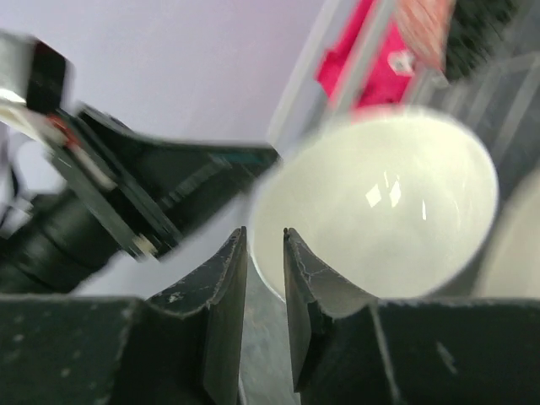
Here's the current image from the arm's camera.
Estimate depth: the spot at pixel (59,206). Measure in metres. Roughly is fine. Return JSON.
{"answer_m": 0.19}
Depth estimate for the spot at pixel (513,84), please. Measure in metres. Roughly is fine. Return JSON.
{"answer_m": 0.23}
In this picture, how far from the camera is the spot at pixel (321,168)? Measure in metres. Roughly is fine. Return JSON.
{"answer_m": 0.22}
